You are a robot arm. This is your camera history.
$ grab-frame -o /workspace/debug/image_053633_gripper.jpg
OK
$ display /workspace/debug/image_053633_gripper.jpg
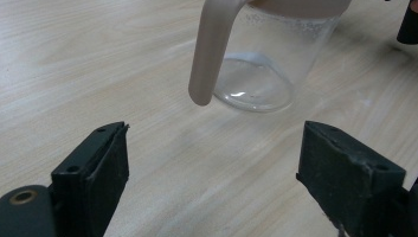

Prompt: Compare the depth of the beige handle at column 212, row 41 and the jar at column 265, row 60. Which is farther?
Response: The jar sits farther back.

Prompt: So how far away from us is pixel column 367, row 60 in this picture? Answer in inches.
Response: Looks like 10.6 in.

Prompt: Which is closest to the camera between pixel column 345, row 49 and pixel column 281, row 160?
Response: It's pixel column 281, row 160.

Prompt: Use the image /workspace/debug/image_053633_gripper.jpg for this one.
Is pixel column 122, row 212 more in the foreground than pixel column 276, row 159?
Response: yes

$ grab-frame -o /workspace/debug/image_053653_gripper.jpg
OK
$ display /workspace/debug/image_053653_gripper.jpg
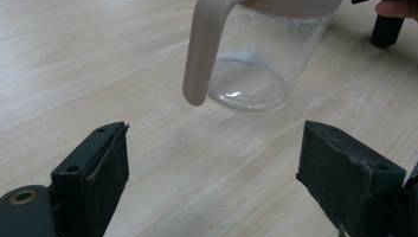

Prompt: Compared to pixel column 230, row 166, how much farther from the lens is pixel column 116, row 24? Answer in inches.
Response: My estimate is 3.6 in.

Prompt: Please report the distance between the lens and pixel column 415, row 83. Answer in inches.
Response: Maybe 10.0 in.

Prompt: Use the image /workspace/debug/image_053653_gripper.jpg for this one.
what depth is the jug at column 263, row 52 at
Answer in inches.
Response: Looks like 6.4 in.

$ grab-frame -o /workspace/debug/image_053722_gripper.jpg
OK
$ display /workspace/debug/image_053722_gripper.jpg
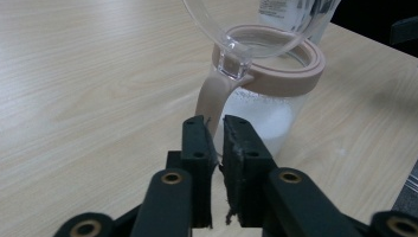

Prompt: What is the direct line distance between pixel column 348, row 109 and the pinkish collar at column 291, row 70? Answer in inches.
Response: Around 7.3 in.

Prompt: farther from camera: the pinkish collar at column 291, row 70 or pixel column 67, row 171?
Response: The more distant is pixel column 67, row 171.

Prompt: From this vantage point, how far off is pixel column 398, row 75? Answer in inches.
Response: Somewhere near 15.3 in.

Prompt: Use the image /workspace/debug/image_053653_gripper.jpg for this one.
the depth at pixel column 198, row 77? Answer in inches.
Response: About 5.8 in.

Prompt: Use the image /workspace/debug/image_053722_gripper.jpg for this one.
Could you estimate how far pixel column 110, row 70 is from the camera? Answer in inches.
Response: It's about 11.5 in away.

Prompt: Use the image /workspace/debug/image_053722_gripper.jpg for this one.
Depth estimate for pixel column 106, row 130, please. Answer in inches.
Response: That's 8.9 in.

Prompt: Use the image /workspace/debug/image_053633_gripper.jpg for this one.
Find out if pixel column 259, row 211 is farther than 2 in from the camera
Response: yes

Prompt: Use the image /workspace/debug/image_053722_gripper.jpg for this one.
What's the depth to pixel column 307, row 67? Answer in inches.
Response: Its depth is about 6.7 in.

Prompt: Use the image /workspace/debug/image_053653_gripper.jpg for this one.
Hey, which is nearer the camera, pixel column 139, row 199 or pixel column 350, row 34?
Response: That would be pixel column 139, row 199.

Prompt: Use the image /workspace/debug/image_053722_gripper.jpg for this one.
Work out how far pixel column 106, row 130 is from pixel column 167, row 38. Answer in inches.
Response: Estimated: 7.7 in.

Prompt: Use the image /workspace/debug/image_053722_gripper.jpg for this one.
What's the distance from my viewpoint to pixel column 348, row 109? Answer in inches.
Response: I'd estimate 12.2 in.

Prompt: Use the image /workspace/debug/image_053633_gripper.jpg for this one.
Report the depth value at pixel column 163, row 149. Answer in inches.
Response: 6.4 in or so.

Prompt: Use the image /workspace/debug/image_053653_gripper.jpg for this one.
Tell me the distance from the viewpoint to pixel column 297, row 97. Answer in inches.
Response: Maybe 8.5 in.

